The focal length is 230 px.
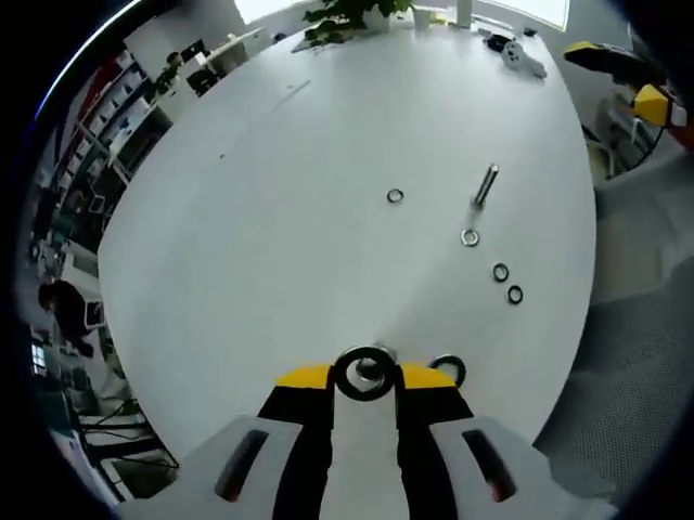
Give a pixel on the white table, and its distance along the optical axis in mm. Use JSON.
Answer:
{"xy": [282, 249], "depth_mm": 242}

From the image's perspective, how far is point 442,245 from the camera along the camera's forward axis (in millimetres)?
214

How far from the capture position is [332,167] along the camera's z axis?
0.880ft

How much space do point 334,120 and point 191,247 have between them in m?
0.290

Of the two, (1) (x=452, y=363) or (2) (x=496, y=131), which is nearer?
(1) (x=452, y=363)

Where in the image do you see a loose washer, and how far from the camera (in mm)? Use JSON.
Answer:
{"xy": [470, 237], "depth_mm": 212}

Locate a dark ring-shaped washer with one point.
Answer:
(364, 373)

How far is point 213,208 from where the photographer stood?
0.948ft

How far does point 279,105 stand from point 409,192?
1.118 ft

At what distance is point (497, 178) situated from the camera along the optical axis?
0.745 feet

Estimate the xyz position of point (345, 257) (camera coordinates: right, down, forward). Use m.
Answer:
(-0.015, -0.007, 0.227)

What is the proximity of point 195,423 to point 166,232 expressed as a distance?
0.321m

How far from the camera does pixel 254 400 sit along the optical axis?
19.4 centimetres

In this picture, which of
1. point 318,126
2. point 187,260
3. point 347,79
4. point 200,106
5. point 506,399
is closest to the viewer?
point 506,399

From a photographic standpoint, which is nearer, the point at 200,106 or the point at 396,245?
the point at 396,245

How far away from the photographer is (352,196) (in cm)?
24.8

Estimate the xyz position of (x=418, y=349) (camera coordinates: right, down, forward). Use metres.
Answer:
(0.050, 0.074, 0.188)

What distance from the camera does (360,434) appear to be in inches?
6.69

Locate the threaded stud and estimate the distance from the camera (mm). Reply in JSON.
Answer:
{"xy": [485, 185], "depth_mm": 188}

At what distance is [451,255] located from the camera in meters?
0.210

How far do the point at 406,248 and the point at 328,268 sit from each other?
0.079 meters
